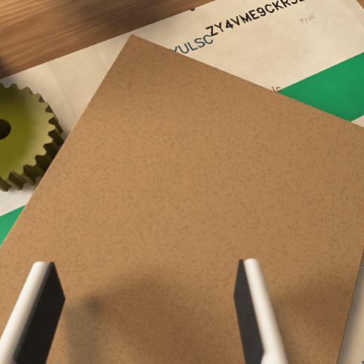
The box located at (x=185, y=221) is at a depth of 0.151 meters.
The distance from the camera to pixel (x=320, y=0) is 0.229 meters.
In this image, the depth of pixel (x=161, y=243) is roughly 0.147 meters.
